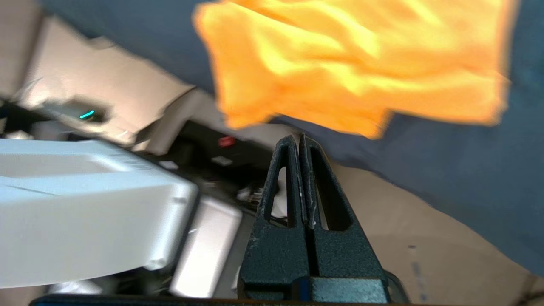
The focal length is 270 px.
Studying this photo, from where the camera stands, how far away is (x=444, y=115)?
0.25 metres

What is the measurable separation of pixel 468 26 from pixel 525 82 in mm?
83

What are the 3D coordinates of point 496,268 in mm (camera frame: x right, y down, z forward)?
(622, 324, 764)

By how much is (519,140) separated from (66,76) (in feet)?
5.51

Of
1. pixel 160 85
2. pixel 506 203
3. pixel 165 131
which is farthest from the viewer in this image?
pixel 160 85

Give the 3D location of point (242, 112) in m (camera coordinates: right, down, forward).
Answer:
(-0.038, -0.047, 0.322)

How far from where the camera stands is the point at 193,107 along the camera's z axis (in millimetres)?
759

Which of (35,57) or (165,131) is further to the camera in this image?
(35,57)

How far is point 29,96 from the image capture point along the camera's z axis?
1327 millimetres

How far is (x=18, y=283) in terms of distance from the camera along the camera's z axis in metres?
0.23

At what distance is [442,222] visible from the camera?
80.4 cm

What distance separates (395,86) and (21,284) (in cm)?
36.5

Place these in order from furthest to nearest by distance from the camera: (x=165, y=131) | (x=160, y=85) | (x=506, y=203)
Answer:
1. (x=160, y=85)
2. (x=165, y=131)
3. (x=506, y=203)

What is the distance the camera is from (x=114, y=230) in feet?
1.00

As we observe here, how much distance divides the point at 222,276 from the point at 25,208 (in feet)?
0.77

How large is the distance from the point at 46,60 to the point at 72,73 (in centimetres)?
17.2

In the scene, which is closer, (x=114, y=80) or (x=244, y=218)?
(x=244, y=218)

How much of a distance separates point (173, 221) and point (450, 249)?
79.7 cm

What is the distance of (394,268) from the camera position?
2.765 ft

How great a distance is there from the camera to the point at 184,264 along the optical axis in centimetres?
38.4

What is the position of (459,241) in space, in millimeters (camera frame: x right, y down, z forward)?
(536, 255, 790)

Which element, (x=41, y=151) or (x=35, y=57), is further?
(x=35, y=57)

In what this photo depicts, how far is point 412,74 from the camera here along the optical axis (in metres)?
0.25
